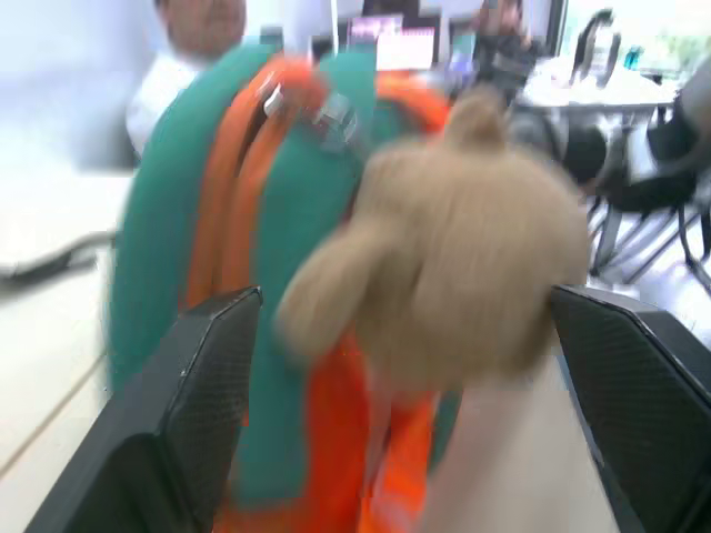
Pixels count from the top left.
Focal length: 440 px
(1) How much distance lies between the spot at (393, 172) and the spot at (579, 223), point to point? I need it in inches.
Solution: 2in.
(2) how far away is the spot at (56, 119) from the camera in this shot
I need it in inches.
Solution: 31in.
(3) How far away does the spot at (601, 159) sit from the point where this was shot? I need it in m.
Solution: 0.35m.
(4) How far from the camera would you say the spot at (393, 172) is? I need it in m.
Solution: 0.12m.
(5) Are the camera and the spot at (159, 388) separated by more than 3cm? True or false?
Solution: True.
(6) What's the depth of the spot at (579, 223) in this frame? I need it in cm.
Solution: 12cm.
